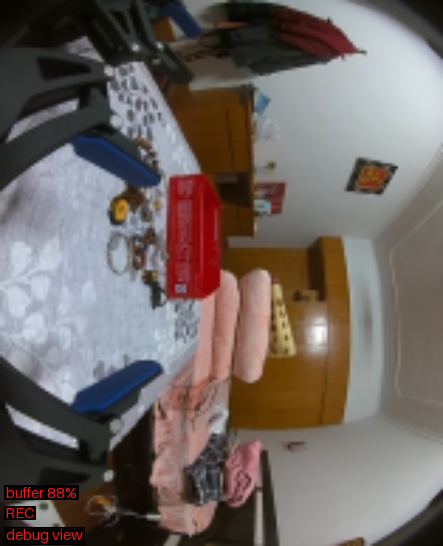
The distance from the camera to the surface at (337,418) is 9 ft.
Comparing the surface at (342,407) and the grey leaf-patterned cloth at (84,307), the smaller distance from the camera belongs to the grey leaf-patterned cloth at (84,307).
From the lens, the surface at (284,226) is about 12 ft away.
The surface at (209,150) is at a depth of 5 ft.
